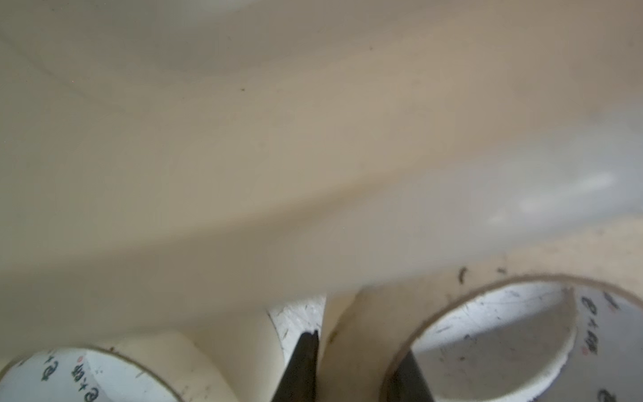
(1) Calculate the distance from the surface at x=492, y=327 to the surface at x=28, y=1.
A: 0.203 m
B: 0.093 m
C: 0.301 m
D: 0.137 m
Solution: A
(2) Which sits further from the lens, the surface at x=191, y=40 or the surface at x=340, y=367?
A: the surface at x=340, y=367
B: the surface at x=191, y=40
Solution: B
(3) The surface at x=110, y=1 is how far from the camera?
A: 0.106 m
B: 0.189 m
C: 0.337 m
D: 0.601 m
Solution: A
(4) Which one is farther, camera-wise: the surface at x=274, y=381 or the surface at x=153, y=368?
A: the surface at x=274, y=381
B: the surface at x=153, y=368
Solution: A
